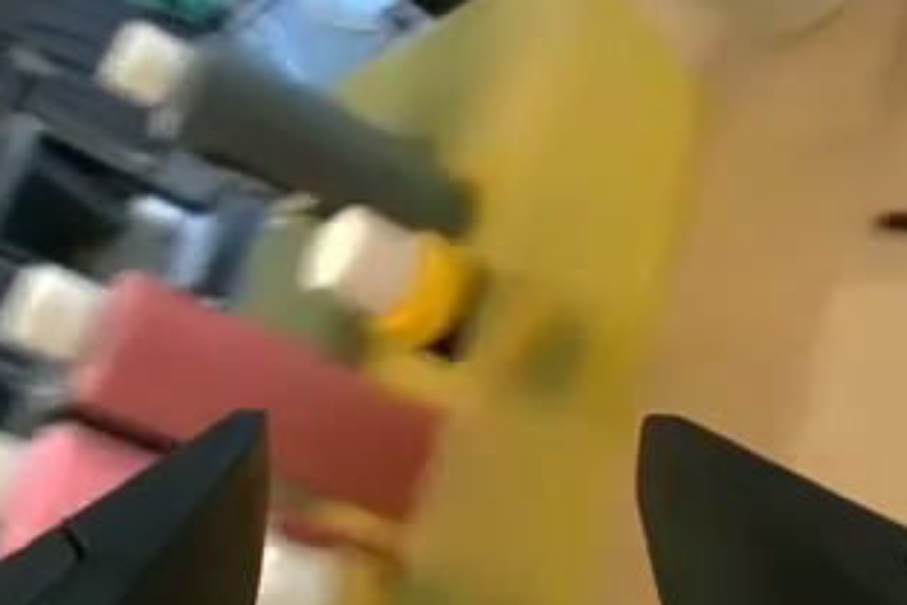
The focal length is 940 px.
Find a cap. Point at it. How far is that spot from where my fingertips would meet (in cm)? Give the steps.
Where the fingertips would meet: pixel (452, 453), depth ≈ 11.0 cm
Cap: pixel (50, 308), depth ≈ 30.4 cm
Forward = object depth - fingertip depth = 30.4 - 11.0 = 19.4 cm
Right of the fingertips ≈ -11.2 cm
Down from the fingertips ≈ -1.3 cm
Total distance = sqrt(forward^2 + right^2 + down^2) = sqrt(19.4^2 + (-11.2)^2 + (-1.3)^2) = 22.4 cm
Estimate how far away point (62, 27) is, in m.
2.997
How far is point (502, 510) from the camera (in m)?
0.258
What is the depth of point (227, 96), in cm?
36.9
